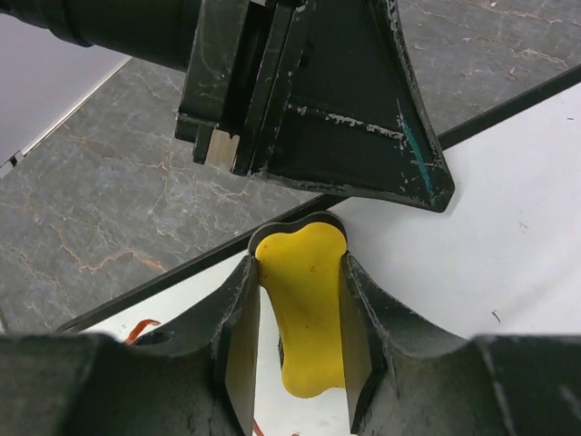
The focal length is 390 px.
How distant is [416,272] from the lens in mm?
160

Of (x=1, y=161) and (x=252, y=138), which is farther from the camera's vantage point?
(x=1, y=161)

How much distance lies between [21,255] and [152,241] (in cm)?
16.3

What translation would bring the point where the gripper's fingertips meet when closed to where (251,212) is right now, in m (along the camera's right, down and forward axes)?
(-0.038, -0.023, 0.204)

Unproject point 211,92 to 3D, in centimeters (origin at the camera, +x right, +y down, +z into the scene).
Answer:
(-1.9, -3.1, 9.7)

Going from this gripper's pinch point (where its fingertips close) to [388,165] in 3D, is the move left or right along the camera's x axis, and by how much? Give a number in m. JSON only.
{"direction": "right", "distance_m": 0.031}

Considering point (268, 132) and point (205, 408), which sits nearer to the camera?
point (205, 408)

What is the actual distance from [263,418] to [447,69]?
0.318 metres

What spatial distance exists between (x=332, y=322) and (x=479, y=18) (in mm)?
344

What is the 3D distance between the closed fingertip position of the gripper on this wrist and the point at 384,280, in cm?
3.7

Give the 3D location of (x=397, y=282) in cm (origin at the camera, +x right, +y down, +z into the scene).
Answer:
(4.4, 2.7, 16.1)

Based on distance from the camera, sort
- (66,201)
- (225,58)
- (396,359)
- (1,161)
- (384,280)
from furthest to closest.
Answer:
1. (1,161)
2. (66,201)
3. (384,280)
4. (225,58)
5. (396,359)

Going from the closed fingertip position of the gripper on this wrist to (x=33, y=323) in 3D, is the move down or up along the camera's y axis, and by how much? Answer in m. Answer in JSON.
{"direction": "down", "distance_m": 0.085}

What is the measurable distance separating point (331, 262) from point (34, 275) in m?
0.386

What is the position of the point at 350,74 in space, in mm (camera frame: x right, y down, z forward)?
(19, -45, 123)

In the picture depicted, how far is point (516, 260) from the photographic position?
0.157 meters

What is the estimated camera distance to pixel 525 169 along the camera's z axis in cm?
14.6

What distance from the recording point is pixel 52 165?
46.1 centimetres

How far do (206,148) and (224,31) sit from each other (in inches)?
1.10

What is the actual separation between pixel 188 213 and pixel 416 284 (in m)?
0.262

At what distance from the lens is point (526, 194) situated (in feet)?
0.489

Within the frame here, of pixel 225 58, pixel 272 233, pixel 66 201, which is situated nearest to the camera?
pixel 225 58

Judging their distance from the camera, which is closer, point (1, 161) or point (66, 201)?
point (66, 201)

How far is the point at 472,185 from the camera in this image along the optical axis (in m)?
0.149

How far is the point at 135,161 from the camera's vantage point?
42.2 cm

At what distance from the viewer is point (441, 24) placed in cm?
36.5

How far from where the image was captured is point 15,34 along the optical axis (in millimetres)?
473
